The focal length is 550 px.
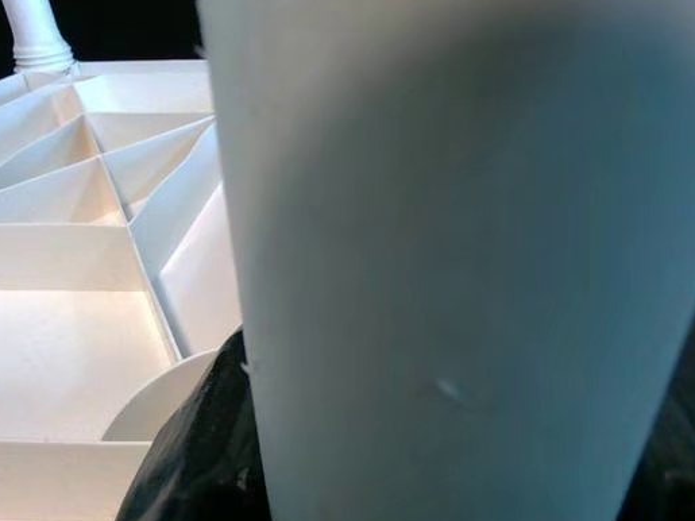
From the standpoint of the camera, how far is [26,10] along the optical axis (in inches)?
18.76

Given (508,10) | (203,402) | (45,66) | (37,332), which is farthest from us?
(45,66)

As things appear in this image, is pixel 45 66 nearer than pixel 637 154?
No

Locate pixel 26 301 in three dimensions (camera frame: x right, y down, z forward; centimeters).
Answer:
(-15.8, 2.0, 27.1)

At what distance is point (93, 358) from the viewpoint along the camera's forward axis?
0.236m

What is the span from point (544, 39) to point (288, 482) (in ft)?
0.168

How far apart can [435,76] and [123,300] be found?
25.3cm

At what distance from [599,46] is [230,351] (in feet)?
0.180

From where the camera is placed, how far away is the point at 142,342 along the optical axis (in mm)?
243

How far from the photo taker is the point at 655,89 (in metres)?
0.046

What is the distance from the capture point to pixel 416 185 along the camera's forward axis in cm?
4.9

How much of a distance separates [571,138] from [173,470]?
53 millimetres

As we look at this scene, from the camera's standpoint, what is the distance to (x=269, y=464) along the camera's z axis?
0.062 meters

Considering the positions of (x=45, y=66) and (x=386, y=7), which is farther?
(x=45, y=66)

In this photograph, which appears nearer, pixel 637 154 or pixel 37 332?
pixel 637 154

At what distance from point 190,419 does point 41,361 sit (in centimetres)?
20.8

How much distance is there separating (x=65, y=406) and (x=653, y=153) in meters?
0.224

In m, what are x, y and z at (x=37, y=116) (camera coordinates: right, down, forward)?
(-0.247, -0.115, 0.440)

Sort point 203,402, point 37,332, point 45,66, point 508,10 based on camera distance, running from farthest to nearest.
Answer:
point 45,66 → point 37,332 → point 203,402 → point 508,10

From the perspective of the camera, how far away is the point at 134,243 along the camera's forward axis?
10.43 inches

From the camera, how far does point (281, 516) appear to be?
62 mm

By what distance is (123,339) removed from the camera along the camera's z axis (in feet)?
0.805

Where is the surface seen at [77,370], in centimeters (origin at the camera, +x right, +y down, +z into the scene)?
(-11.3, 4.6, 23.1)
